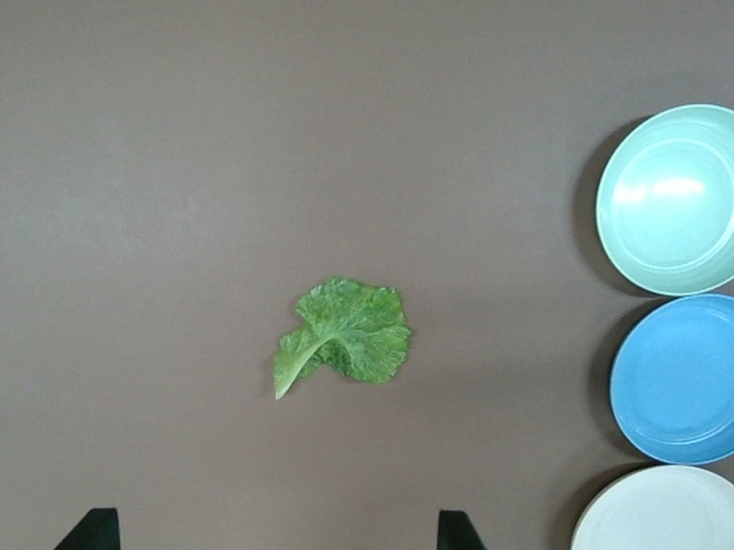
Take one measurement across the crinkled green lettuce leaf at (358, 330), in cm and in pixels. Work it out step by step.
Actual size ≈ 14.2 cm
Edges: (280, 342), (406, 323)
Size in pixels = √((406 - 280)² + (342 - 323)²) = 127 px
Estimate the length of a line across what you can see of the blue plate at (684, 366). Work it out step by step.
Actual size ≈ 19.3 cm
Edges: (681, 298), (681, 462)
Size in pixels = 462 - 298 = 164 px
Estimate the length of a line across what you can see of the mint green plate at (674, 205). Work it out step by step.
Actual size ≈ 19.6 cm
Edges: (674, 107), (674, 294)
Size in pixels = 294 - 107 = 187 px
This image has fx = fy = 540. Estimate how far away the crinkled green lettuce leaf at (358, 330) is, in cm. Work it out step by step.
Depth = focal length · actual size / size in pixels = 540 · 14.2 / 127 = 60.4 cm
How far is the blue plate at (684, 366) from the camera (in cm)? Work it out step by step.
Depth = focal length · actual size / size in pixels = 540 · 19.3 / 164 = 63.5 cm
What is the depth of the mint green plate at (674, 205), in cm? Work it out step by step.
Depth = focal length · actual size / size in pixels = 540 · 19.6 / 187 = 56.6 cm
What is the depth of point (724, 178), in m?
0.58
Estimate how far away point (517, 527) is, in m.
0.66
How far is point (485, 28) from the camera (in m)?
0.56
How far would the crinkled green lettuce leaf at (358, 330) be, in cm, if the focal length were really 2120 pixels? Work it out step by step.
Depth = focal length · actual size / size in pixels = 2120 · 14.2 / 127 = 237.0 cm
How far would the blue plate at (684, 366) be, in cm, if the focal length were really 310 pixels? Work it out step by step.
Depth = focal length · actual size / size in pixels = 310 · 19.3 / 164 = 36.5 cm
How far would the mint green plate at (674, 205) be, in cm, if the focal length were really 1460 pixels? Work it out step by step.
Depth = focal length · actual size / size in pixels = 1460 · 19.6 / 187 = 153.0 cm
